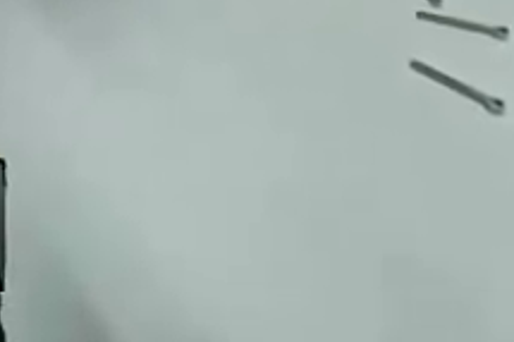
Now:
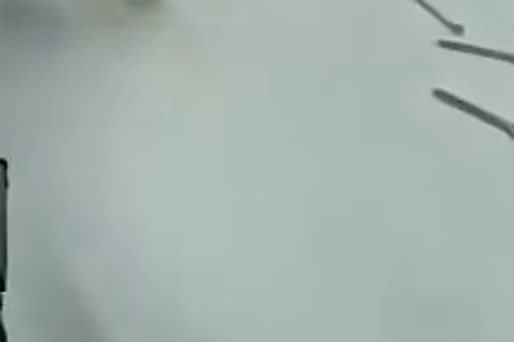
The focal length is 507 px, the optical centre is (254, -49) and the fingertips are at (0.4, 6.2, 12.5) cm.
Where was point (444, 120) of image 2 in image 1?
[424, 94]
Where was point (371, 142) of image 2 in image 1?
[350, 115]
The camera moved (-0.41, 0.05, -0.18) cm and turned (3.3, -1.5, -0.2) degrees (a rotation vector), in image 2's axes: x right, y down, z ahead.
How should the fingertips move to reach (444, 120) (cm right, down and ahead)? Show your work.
In image 1: (424, 94)
Lens distortion: too large to triangulate
Depth by eye: about 21.9 cm
Right of the camera: about 9.0 cm
Down from the camera: about 8.0 cm
From the fingertips = (right, down, depth) - fingertips = (9.0, 8.0, 21.9) - (0.4, 6.2, 12.5) = (8.6, 1.8, 9.4) cm
Between the fingers? no
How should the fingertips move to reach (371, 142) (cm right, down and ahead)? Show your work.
In image 1: (350, 115)
Lens distortion: too large to triangulate
Depth by eye: about 21.3 cm
Right of the camera: about 5.3 cm
Down from the camera: about 8.6 cm
From the fingertips = (right, down, depth) - fingertips = (5.3, 8.6, 21.3) - (0.4, 6.2, 12.5) = (4.9, 2.4, 8.8) cm
Between the fingers? no
